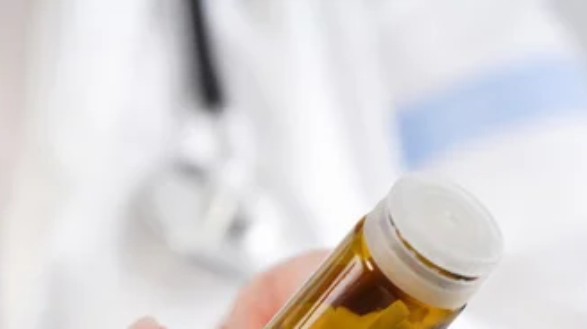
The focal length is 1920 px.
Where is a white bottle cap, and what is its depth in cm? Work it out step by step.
Pixel: (433, 240)
Edges: (382, 201), (484, 278)
Size in the image = sqrt((484 - 382)^2 + (278 - 201)^2) = 128 px
Actual size: about 2.9 cm
Depth = focal length * actual size / size in the image = 1920 * 2.9 / 128 = 43.5 cm
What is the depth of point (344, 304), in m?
0.461
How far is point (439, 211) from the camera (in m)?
0.446
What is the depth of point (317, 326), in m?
0.469
